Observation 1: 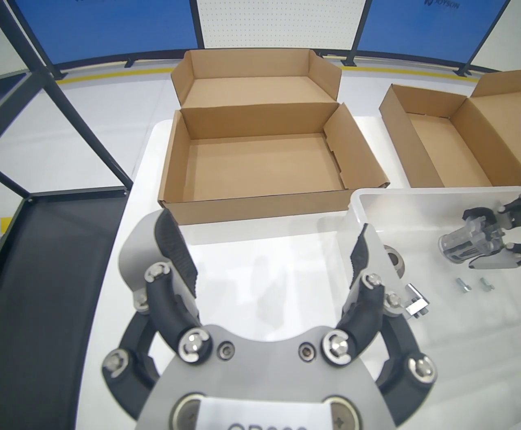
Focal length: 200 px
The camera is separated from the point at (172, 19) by 1278 millimeters.
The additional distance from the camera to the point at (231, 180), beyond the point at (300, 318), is 102 millimeters.
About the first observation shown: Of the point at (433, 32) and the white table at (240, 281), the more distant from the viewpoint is the point at (433, 32).
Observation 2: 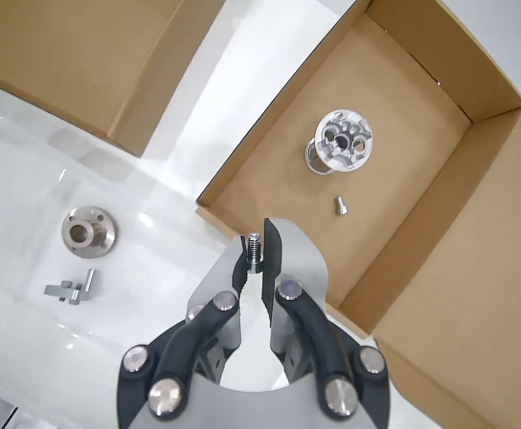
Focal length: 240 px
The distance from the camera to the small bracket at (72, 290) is 239 millimeters.
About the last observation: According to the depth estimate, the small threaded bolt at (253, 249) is 121 millimeters from the camera.
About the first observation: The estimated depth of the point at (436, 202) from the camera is 263 millimeters.
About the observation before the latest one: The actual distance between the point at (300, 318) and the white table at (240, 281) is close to 92 millimeters.
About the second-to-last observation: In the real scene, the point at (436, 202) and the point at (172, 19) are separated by 1918 millimeters, point to point.
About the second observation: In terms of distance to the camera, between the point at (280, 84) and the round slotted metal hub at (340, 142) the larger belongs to the point at (280, 84).
